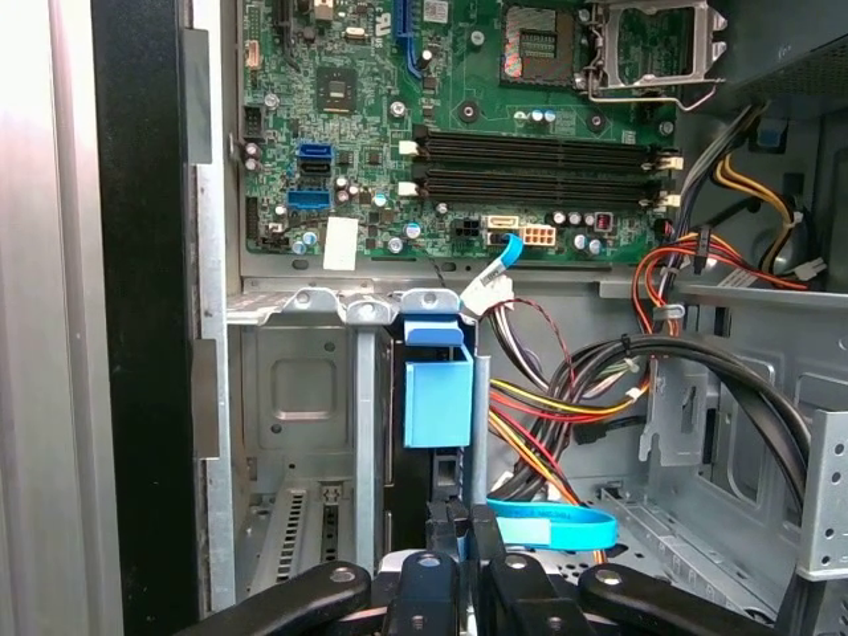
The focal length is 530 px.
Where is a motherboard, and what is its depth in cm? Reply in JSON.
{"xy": [437, 122], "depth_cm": 28.5}
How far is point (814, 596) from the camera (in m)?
0.201
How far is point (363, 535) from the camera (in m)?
0.163
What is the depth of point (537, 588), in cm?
10.2
